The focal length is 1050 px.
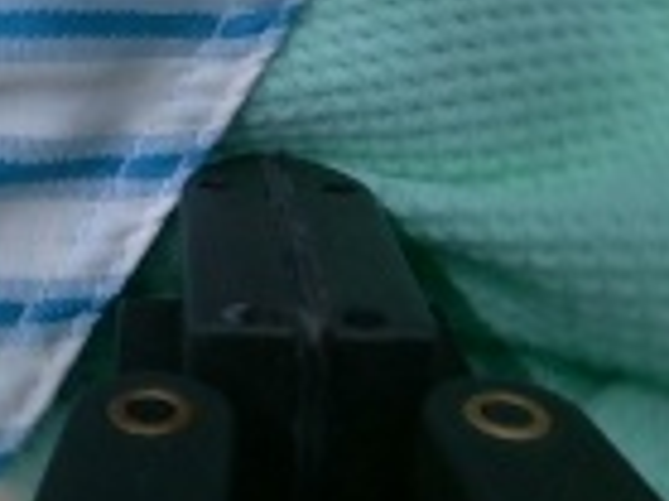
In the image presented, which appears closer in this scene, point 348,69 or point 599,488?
point 599,488

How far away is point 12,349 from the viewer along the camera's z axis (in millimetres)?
88

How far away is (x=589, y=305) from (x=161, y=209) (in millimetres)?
36

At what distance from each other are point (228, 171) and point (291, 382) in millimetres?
26

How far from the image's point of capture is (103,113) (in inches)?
3.59

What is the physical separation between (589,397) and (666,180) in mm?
19

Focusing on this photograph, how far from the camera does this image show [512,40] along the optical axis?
0.09 meters

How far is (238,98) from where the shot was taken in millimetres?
91

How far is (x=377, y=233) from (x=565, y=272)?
15 mm

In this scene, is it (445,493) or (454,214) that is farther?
(454,214)

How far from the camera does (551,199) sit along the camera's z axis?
0.291 feet

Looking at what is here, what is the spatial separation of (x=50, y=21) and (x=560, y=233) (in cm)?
4.7

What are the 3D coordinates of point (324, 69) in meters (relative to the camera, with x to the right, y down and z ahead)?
(-0.001, -0.016, 0.090)

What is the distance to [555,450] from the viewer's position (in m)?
0.07

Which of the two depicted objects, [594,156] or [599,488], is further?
[594,156]

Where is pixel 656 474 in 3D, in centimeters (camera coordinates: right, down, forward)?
(2.5, 1.7, 8.9)

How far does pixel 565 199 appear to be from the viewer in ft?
0.29

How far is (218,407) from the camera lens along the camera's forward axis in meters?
0.07

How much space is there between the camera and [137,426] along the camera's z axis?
7.0 centimetres

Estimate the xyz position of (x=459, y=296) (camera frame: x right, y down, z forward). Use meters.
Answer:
(0.010, 0.004, 0.093)
